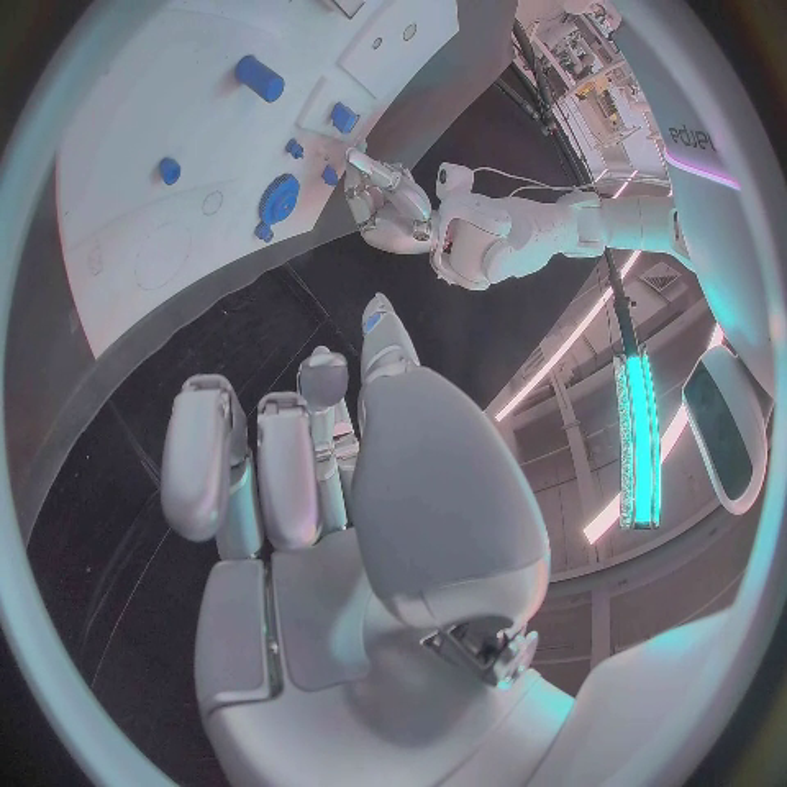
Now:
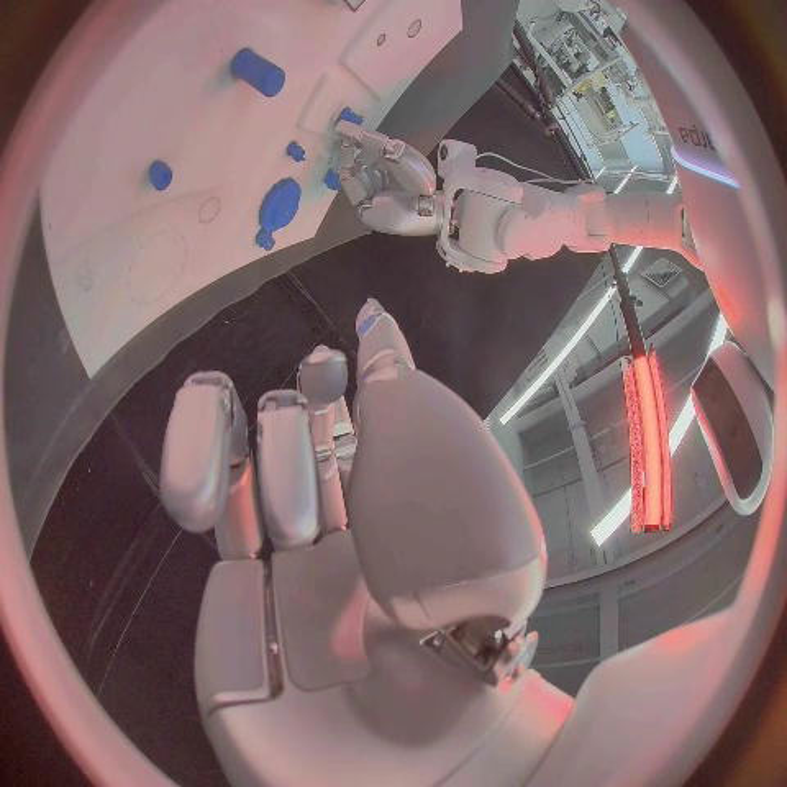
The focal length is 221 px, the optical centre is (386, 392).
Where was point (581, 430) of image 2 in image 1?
[576, 429]
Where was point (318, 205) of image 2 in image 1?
[316, 200]
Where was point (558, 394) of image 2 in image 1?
[554, 393]
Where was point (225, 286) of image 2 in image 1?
[225, 275]
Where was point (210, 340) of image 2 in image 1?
[209, 329]
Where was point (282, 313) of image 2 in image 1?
[280, 305]
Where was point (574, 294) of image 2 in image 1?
[571, 294]
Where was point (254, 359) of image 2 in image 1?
[252, 349]
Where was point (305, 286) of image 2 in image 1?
[303, 278]
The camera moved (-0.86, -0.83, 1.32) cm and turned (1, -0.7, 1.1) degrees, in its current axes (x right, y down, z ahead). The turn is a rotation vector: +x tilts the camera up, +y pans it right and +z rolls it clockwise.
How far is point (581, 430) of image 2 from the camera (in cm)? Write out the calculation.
Same point in image 1: (576, 429)
Lens distortion: too large to triangulate
Depth: about 182.6 cm
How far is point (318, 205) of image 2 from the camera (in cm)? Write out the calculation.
Same point in image 1: (316, 200)
Lens distortion: too large to triangulate
Depth: about 30.8 cm
